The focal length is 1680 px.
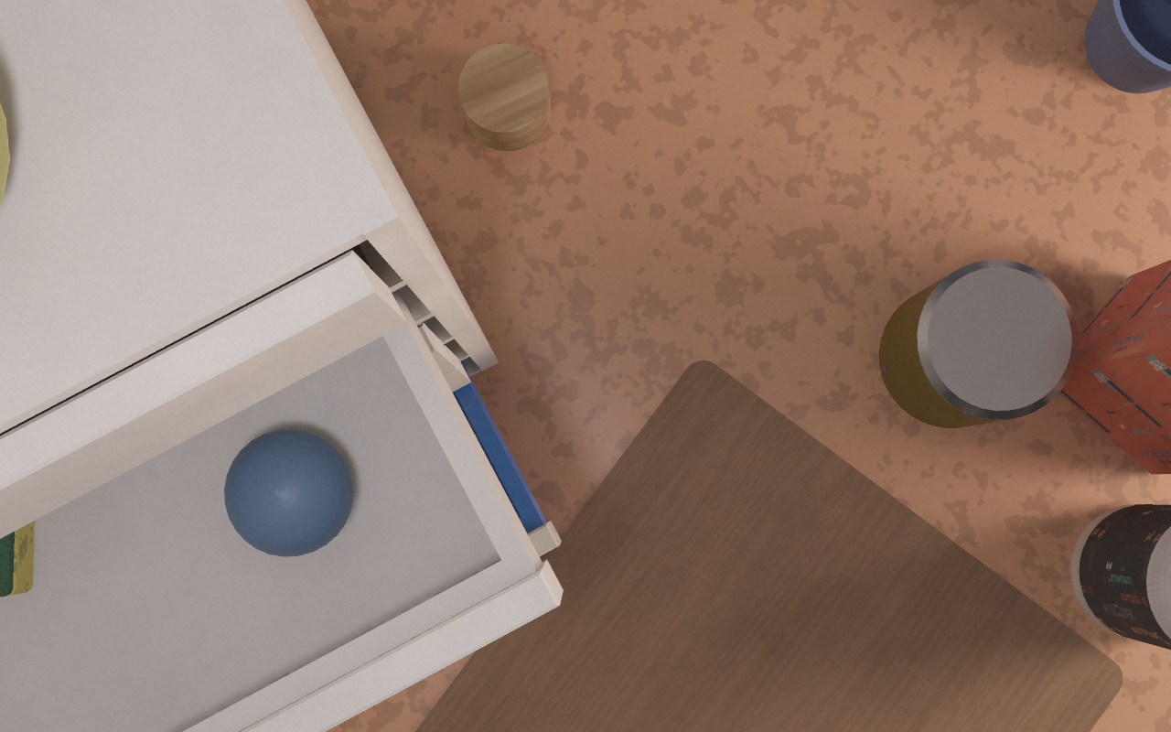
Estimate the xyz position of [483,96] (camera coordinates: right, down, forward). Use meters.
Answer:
(-0.051, -0.135, 0.842)

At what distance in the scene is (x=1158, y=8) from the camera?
34.97 inches

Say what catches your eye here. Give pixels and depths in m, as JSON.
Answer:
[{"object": "cylinder", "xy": [505, 97], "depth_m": 0.842}, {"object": "ball", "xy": [288, 492], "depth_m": 0.542}]

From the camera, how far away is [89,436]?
1.367 feet

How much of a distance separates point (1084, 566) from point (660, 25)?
1.165 ft

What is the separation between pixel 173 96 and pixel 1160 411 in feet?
1.694

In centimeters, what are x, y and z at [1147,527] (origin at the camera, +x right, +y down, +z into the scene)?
(26.1, 7.5, 78.2)

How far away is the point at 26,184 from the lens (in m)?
0.410

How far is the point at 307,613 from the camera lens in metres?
0.582

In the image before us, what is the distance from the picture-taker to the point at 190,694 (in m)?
0.580

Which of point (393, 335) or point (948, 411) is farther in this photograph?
point (948, 411)

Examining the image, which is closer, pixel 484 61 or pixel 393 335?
pixel 393 335

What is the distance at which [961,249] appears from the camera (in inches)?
34.76

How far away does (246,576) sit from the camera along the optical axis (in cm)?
58.2

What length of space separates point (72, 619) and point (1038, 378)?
0.435 metres

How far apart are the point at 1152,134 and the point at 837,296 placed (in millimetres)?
188

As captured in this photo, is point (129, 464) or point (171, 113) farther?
point (129, 464)

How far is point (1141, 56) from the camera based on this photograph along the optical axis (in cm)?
80.5
